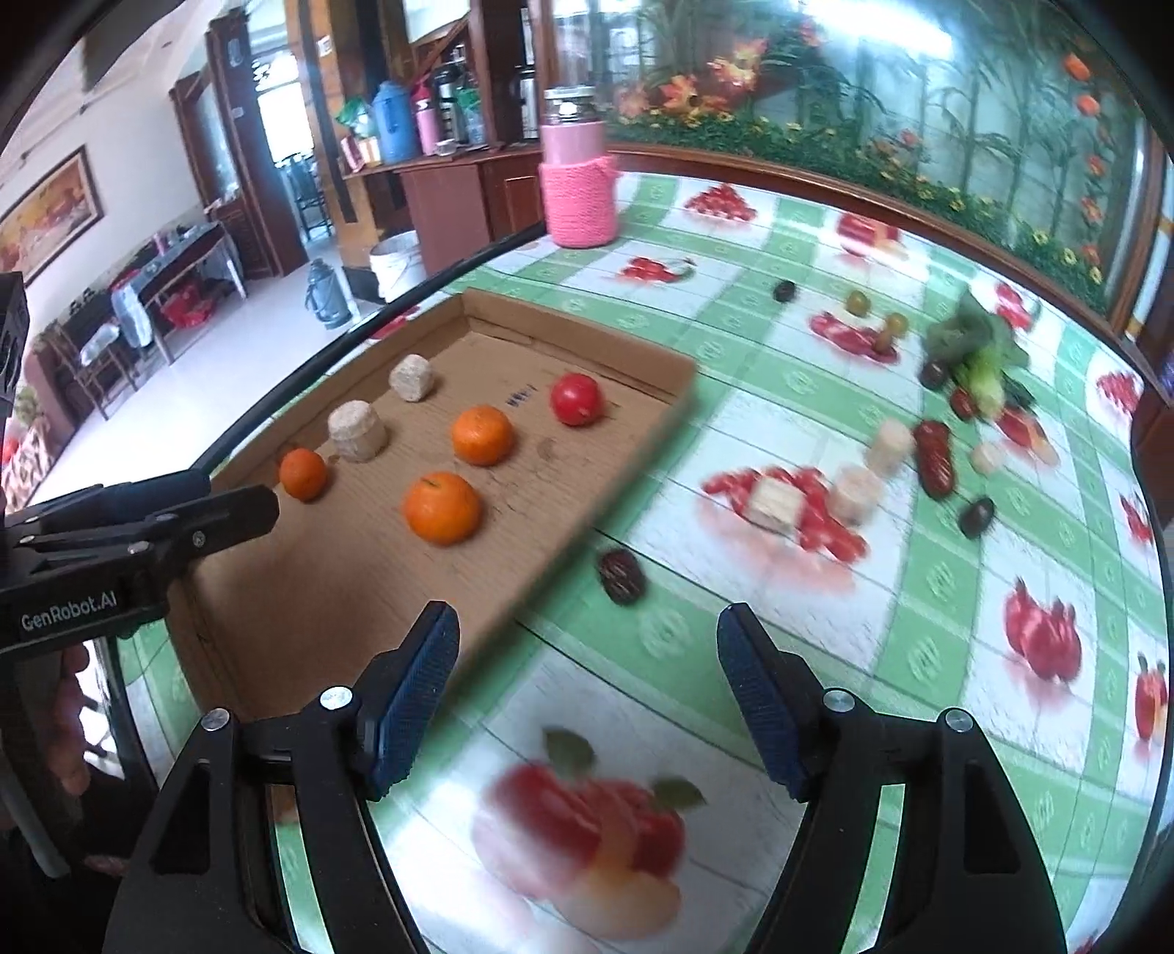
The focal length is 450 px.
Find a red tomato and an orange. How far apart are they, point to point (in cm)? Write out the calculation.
Red tomato: at (577, 398), depth: about 24.2 cm
Orange: at (442, 508), depth: about 19.6 cm
Gap in the image plane: about 8.3 cm
Depth gap = 24.2 - 19.6 = 4.6 cm
Total distance = sqrt(gap in the image plane^2 + depth gap^2) = sqrt(8.3^2 + 4.6^2) = 9.5 cm
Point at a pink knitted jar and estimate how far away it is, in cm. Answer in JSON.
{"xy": [577, 194], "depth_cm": 38.7}
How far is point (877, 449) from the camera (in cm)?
21.5
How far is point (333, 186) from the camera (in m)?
1.576
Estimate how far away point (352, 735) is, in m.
0.067
